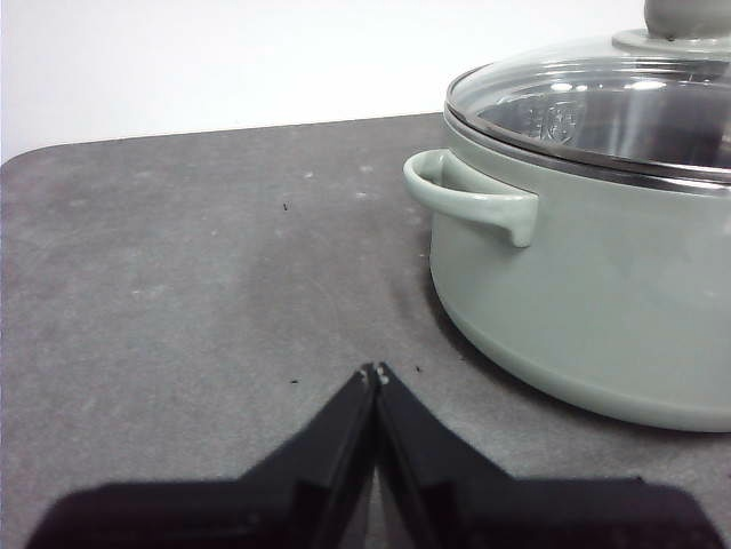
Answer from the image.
Q1. I'd like the distance from the camera to the spot at (451, 271). (in centimetres)
A1. From where the picture was taken, the spot at (451, 271) is about 29.3 cm away.

Q2. What's the distance to the spot at (345, 526) from the camera position? (in centimetres)
A2. Measured from the camera, the spot at (345, 526) is 9.0 cm away.

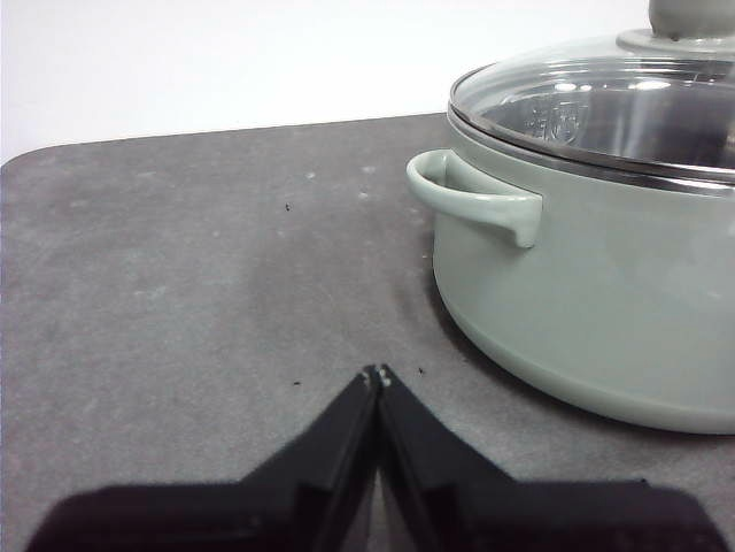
Q3. I'd like the distance from the camera to the spot at (376, 193). (in centimetres)
A3. From where the picture was taken, the spot at (376, 193) is about 53.5 cm away.

Q4. What's the distance to the spot at (354, 337) from the camera position? (in centimetres)
A4. Measured from the camera, the spot at (354, 337) is 33.9 cm away.

